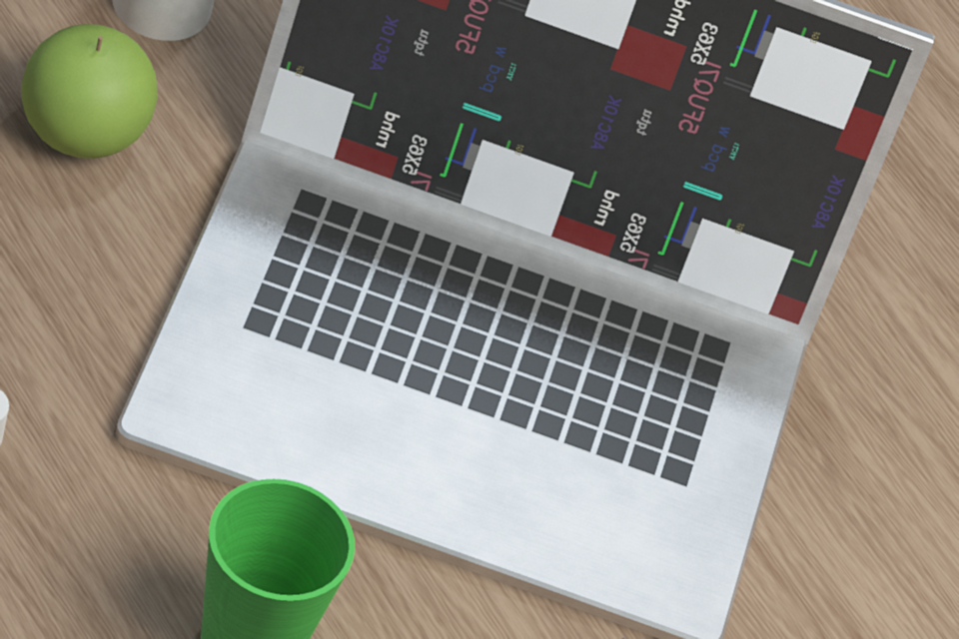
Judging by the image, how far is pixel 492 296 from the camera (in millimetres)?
2169

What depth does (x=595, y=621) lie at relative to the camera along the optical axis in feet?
6.75

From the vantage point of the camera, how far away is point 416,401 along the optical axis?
2.11 m

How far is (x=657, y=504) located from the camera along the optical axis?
2.10m

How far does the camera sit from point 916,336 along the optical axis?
7.338 feet

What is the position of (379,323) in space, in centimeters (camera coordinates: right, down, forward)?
(-5.7, 0.3, 213.9)

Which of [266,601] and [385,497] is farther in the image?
[385,497]

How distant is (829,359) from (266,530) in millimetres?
404

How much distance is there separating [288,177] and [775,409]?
0.31 meters

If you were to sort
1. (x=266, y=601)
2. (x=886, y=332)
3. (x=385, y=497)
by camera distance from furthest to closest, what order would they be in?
(x=886, y=332) > (x=385, y=497) > (x=266, y=601)

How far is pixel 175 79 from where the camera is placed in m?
2.24

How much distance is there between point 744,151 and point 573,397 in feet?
0.56

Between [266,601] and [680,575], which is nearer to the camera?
[266,601]

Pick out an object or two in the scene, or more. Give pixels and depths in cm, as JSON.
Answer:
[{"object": "laptop", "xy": [531, 279], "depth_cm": 218.3}]

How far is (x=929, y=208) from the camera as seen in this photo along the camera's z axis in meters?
2.30

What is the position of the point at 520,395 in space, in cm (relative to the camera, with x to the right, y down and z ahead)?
(2.3, 4.3, 212.8)

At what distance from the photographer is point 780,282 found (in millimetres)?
2181

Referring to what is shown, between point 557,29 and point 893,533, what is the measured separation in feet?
1.12
